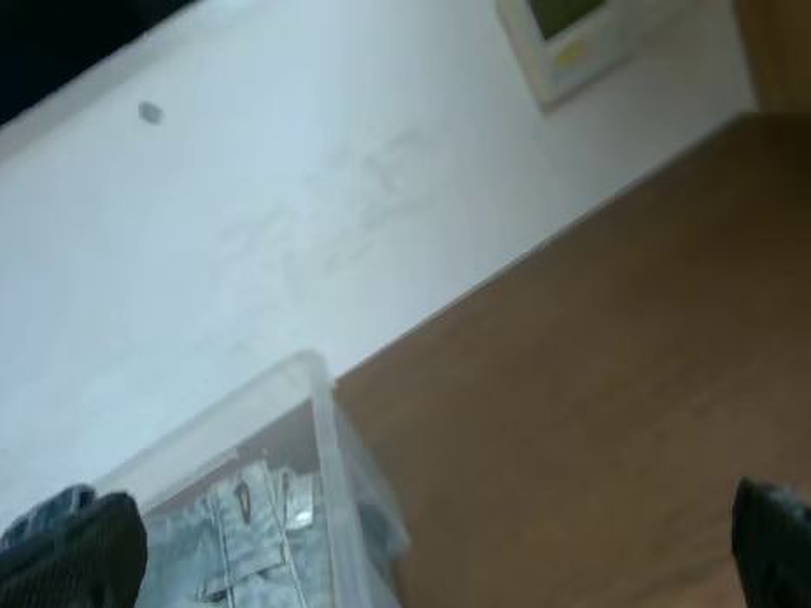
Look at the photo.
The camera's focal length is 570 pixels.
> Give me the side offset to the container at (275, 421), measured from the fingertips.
Approximately 108 millimetres left.
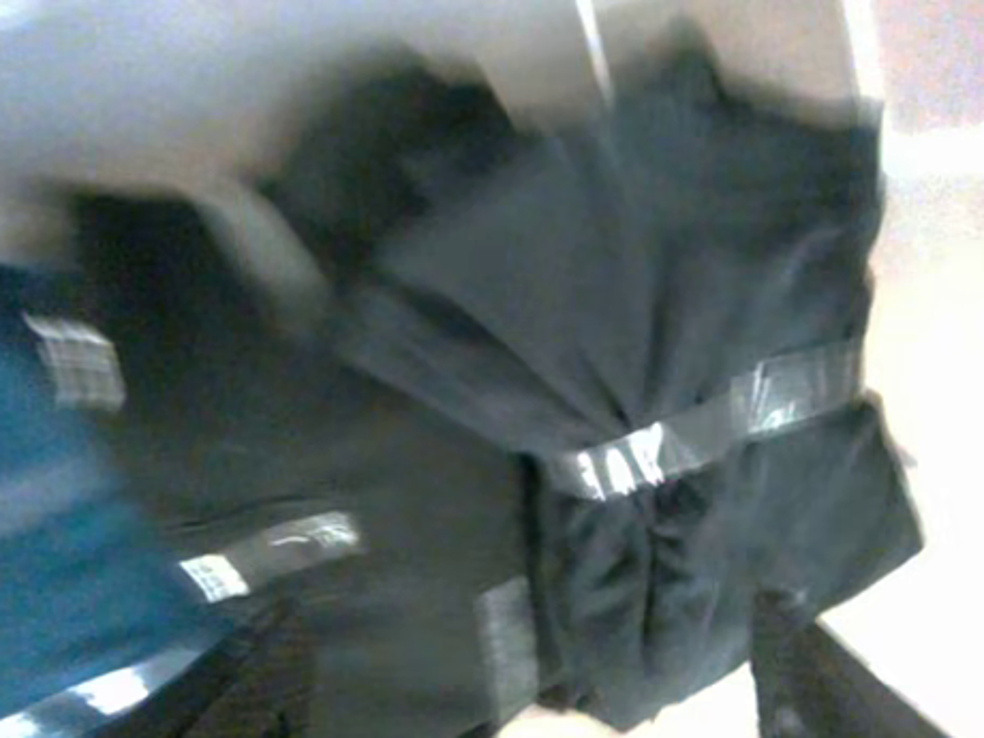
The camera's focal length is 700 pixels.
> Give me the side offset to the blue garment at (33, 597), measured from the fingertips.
Approximately 124 millimetres left.
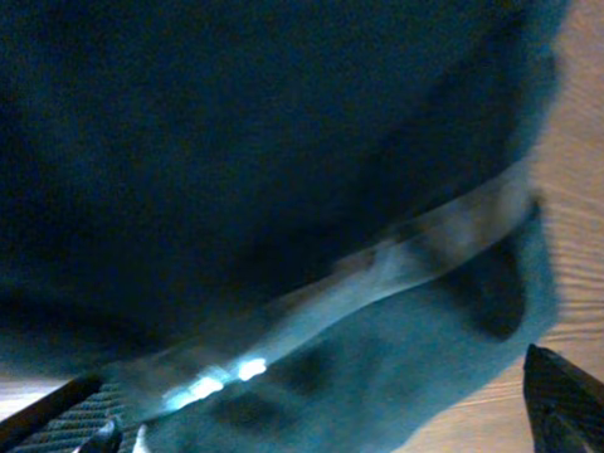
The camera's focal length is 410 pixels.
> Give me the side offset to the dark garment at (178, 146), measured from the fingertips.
Approximately 27 millimetres left.
